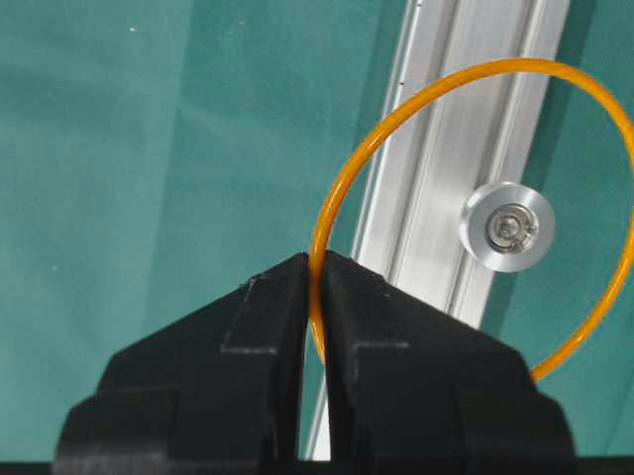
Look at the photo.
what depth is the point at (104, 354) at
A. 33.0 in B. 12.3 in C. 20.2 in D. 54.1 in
B. 12.3 in
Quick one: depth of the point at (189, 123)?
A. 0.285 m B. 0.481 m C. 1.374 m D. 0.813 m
A. 0.285 m
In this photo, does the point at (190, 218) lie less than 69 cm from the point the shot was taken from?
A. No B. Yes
B. Yes
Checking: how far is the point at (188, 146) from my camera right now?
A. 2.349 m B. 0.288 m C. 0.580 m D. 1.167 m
B. 0.288 m
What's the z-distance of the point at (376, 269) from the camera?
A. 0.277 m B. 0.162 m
A. 0.277 m
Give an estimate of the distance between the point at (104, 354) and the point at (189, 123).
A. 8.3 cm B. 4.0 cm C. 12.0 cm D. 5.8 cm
C. 12.0 cm
